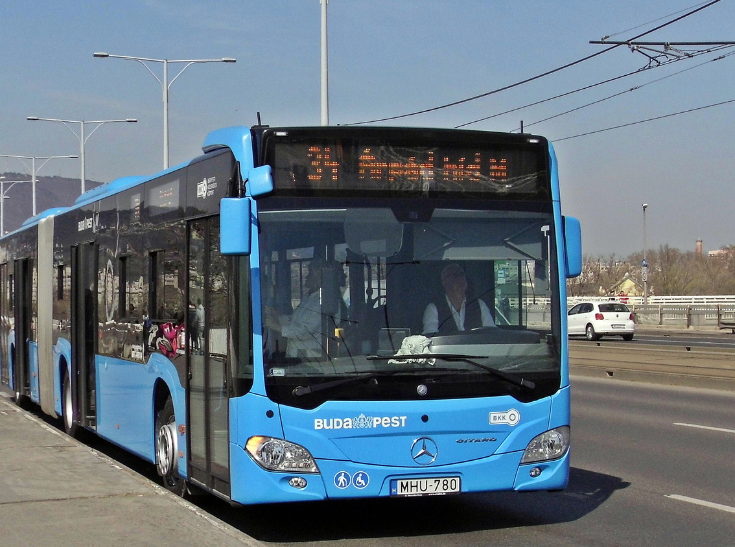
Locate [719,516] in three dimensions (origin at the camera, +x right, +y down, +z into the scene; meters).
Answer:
(2.66, 1.84, 8.93)

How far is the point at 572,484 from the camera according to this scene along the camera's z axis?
1060 centimetres

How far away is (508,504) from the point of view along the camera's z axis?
9760mm

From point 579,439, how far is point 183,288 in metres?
6.36

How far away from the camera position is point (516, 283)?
8355mm

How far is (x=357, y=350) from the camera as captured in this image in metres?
7.91

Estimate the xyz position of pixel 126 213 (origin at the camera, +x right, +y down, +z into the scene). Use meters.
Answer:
(-2.37, -0.59, 11.55)

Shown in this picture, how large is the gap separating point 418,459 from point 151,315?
337cm

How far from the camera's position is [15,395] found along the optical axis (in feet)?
63.6

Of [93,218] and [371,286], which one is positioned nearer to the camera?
[371,286]

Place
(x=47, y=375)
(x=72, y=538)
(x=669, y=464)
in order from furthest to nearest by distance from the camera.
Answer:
(x=47, y=375), (x=669, y=464), (x=72, y=538)

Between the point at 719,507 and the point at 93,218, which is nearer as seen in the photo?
the point at 719,507

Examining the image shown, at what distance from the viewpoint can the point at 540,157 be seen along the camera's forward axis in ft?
28.7

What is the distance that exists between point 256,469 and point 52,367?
329 inches

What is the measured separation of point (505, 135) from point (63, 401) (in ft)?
27.2

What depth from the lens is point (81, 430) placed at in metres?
15.3

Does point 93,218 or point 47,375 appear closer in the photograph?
point 93,218

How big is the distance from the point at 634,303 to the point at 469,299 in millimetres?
67098

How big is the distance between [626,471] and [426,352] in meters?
4.19

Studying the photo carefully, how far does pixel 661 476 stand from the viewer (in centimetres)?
1106

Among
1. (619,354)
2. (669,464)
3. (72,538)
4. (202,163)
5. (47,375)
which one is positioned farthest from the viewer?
(619,354)

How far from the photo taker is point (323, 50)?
29.4 m

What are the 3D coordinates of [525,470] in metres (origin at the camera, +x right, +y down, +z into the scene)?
(1.12, 1.40, 8.35)
